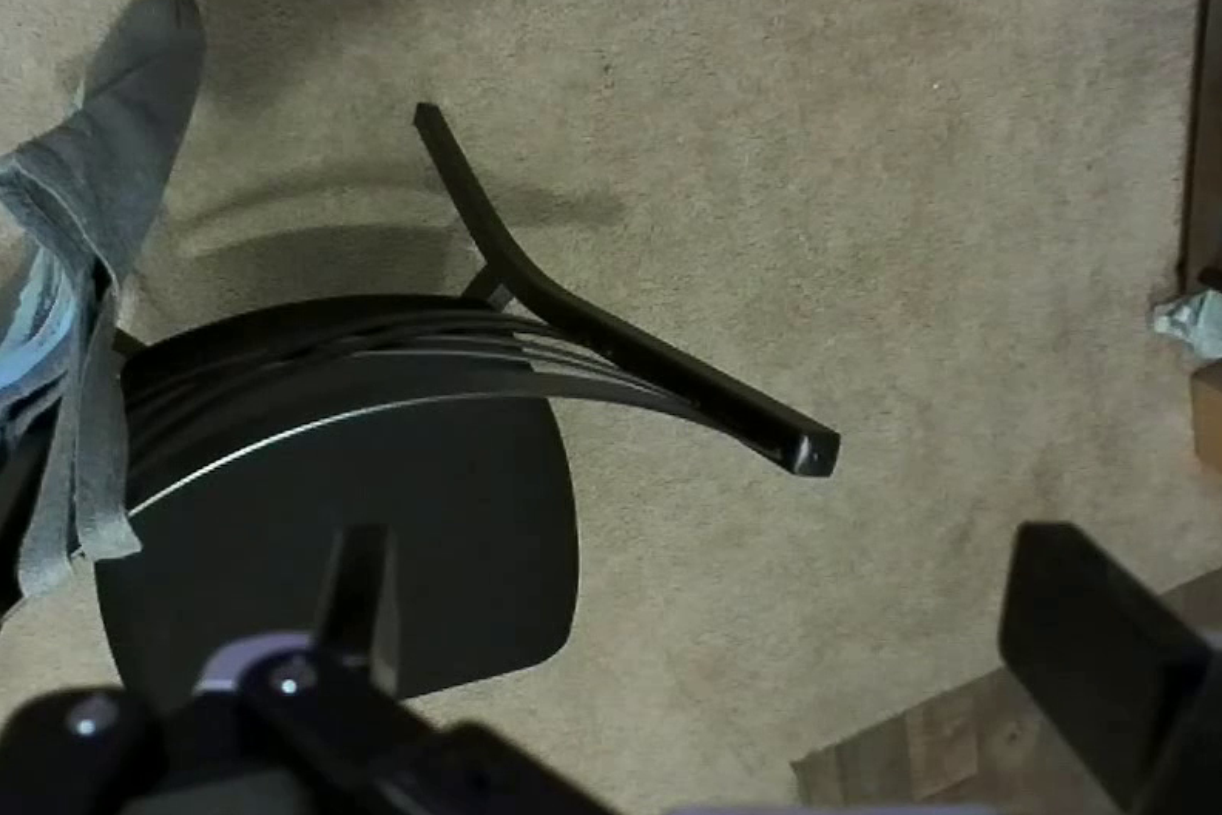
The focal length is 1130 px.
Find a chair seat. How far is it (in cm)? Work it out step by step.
Position in the image: (446, 471)
Edge pixels: (101, 607), (576, 520)
Apparent size = √((576 − 101)² + (607 − 520)²) = 483 px
True size ≈ 44.9 cm
Distance from the camera = focal length × true size ÷ apparent size = 1130 × 44.9 ÷ 483 = 105.0 cm
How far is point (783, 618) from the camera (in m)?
1.966
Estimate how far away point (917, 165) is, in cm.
157.4
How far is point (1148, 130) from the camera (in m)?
1.654
